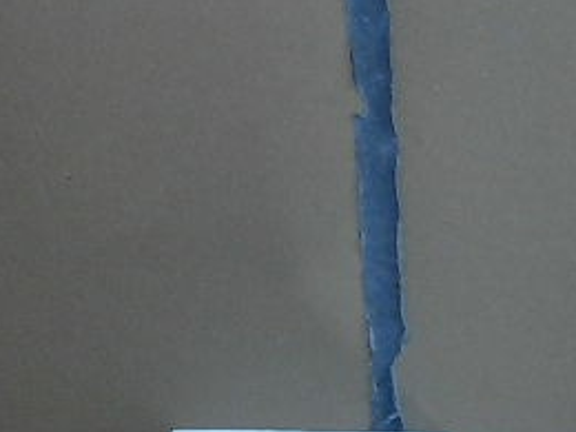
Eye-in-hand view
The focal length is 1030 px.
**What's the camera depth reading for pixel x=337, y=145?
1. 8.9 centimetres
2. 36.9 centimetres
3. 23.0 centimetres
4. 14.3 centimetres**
3

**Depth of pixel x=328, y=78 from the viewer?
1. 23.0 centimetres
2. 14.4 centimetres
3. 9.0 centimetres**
1

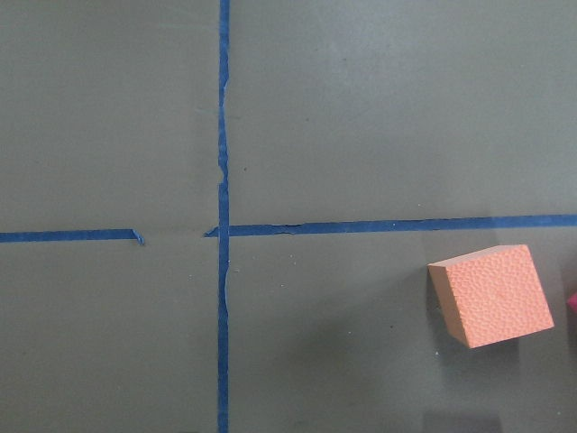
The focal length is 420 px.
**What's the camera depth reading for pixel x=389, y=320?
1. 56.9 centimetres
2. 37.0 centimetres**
2

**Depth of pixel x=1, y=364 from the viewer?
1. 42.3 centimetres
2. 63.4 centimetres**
1

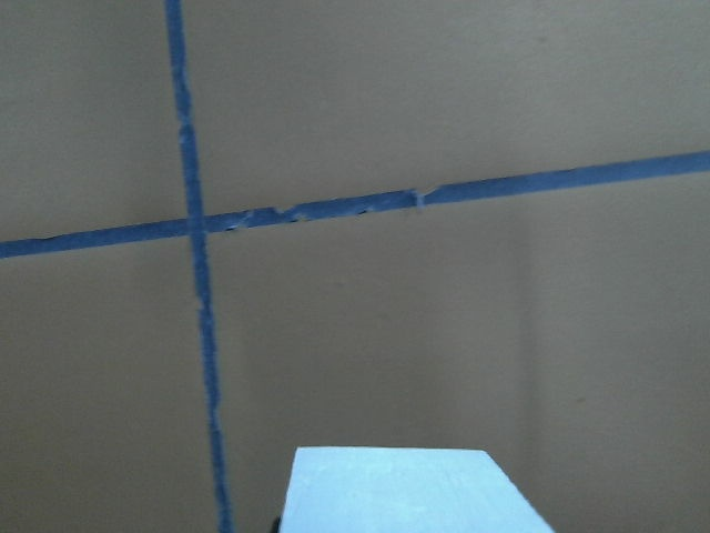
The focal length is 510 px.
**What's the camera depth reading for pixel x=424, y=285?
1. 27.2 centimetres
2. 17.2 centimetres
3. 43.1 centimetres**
1

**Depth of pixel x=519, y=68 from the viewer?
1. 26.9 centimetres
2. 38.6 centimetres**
1

